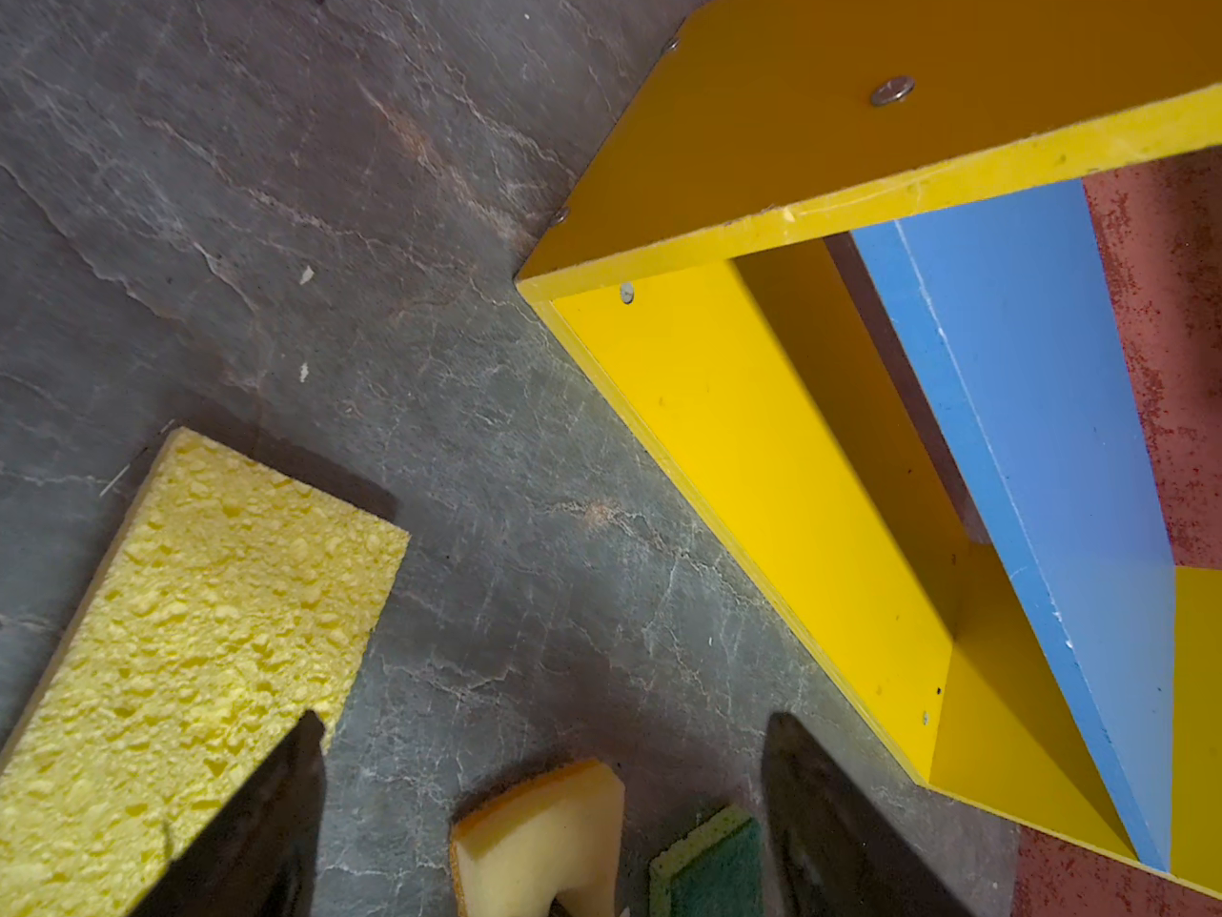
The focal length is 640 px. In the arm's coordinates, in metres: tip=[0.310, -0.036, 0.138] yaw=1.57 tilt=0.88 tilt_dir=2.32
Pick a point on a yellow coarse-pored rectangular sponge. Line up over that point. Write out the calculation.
Yellow coarse-pored rectangular sponge: pixel (236, 594)
Going straight down, the gripper lands at: (264, 611)
Gap right in the image ≈ -0.007 m
Gap up in the image ≈ 0.006 m
Image right, in the arm's axes = (cos(yaw), sin(yaw)) = (cos(1.57), sin(1.57)) = (0.001, 1.000)
Image up, in the arm's axes = (-sin(yaw), cos(yaw)) = (-1.000, 0.001)
Move = gap right × image right + gap up × image up = -0.007 × (0.001, 1.000) + 0.006 × (-1.000, 0.001) = (-0.006, -0.007) m
Goal = tip + move = (0.310, -0.036) + (-0.006, -0.007) = (0.304, -0.043) m
Distance to move = √((-0.006)² + (-0.007)²) = 0.009 m
Lined up already (within 0.02 m)? 0.009 < 0.02, so yes
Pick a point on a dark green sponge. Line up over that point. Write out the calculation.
Dark green sponge: pixel (706, 872)
Going straight down, the gripper lands at: (264, 611)
Gap right in the image ≈ 0.204 m
Gap up in the image ≈ -0.143 m
Image right, in the arm's axes = (cos(yaw), sin(yaw)) = (cos(1.57), sin(1.57)) = (0.001, 1.000)
Image up, in the arm's axes = (-sin(yaw), cos(yaw)) = (-1.000, 0.001)
Move = gap right × image right + gap up × image up = 0.204 × (0.001, 1.000) + (-0.143) × (-1.000, 0.001) = (0.143, 0.204) m
Goal = tip + move = (0.310, -0.036) + (0.143, 0.204) = (0.453, 0.168) m
Distance to move = √(0.143² + 0.204²) = 0.249 m
Lined up already (within 0.02 m)? 0.249 ≥ 0.02, so no
